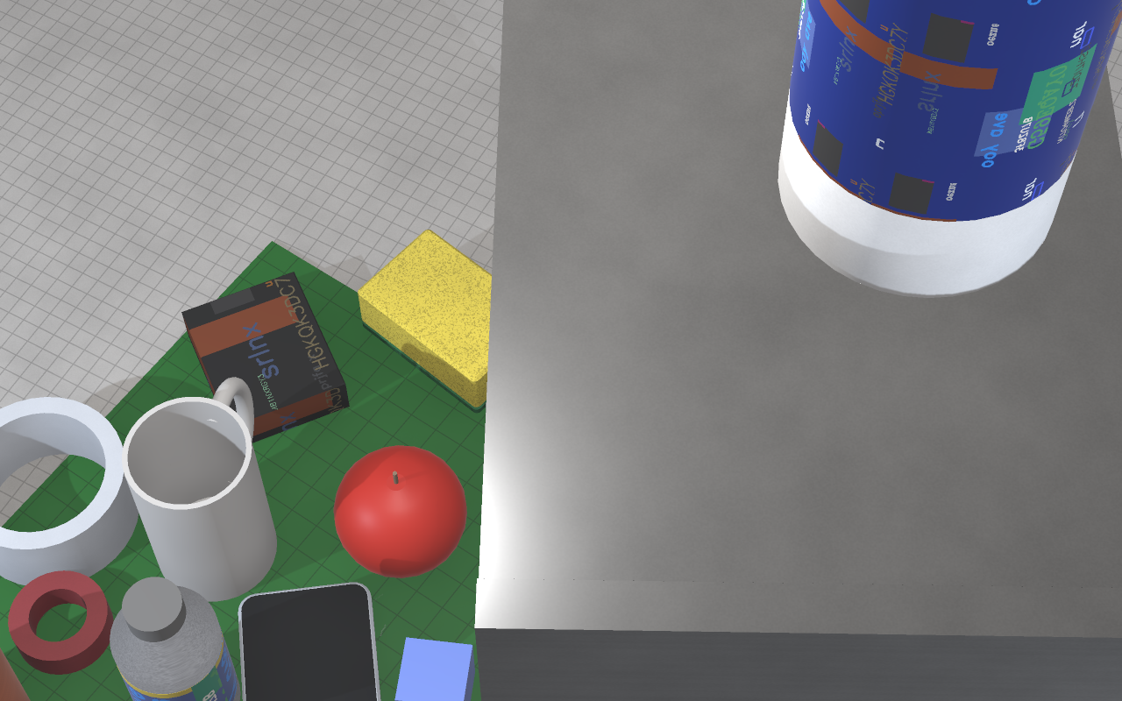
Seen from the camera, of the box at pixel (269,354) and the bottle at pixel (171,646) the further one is the box.
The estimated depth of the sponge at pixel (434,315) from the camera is 47.7 inches.
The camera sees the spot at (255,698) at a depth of 43.9 inches.
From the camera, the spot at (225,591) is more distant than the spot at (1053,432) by 21.4 inches.
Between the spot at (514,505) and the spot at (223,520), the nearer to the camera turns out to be the spot at (514,505).
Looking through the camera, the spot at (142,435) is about 43.2 inches away.
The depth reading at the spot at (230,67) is 53.8 inches.
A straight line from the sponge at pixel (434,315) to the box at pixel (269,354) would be 3.9 inches long.
